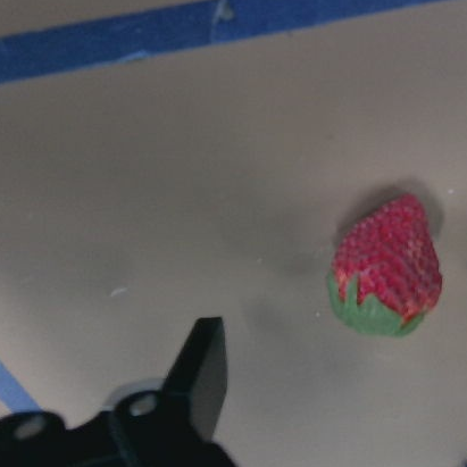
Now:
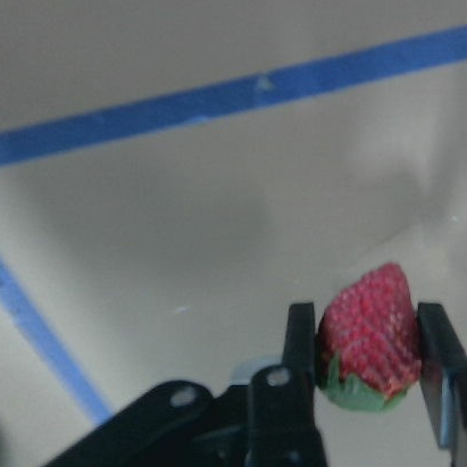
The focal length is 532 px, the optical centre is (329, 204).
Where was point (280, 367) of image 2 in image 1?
on the gripper
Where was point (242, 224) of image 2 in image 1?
[196, 191]
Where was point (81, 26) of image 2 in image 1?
out of view
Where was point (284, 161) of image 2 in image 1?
[248, 115]
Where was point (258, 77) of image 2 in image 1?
[217, 3]
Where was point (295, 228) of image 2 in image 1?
[262, 198]
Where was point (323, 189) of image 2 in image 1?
[296, 151]
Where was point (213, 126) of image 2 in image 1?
[156, 65]
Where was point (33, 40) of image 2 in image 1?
out of view
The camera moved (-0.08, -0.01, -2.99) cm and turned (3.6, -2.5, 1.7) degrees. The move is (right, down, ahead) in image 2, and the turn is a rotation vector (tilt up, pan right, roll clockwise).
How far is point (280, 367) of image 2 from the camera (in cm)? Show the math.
Match in image 1: it moves with the camera, so can't triangulate
Depth by eye ≈ 11.4 cm
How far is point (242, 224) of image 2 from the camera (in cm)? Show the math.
Match in image 1: (196, 191)
Lens distortion: small
Corrected for the turn = (196, 191) rotated by (-3.6, 2.5, -1.7) degrees = (221, 228)
Disparity in x = 221 - 242 = -21 px
Pixels from centre = 221 - 329 = -108 px
Depth = (focal length * move right - pixels from centre * move ahead) / disparity = (532 * (-0.08) - (-108) * (-2.99)) / (-21) = (-42.56 - 322.92) / (-21) = -365.48 / (-21) = 17.4 cm
